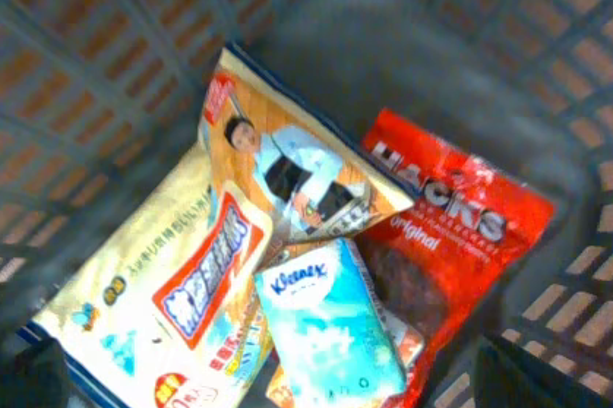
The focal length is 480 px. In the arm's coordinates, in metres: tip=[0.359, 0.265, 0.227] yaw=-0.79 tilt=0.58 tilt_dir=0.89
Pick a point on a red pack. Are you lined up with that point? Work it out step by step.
Red pack: pixel (439, 250)
Spot straight below the gripper: (290, 298)
Offset right in the picture ≈ 0.081 m
Offset up in the picture ≈ 0.024 m
Picture right, in the arm's axes = (cos(yaw), sin(yaw)) = (cos(-0.79), sin(-0.79)) = (0.704, -0.710)
Picture up, in the arm's axes = (-sin(yaw), cos(yaw)) = (0.710, 0.704)
Move = offset right × picture right + offset up × picture up = 0.081 × (0.704, -0.710) + 0.024 × (0.710, 0.704) = (0.074, -0.041) m
Goal = tip + move = (0.359, 0.265) + (0.074, -0.041) = (0.433, 0.224) m
Length of the move = √(0.074² + (-0.041)²) = 0.085 m
Lined up (within 0.02 m)? 0.085 ≥ 0.02, so no
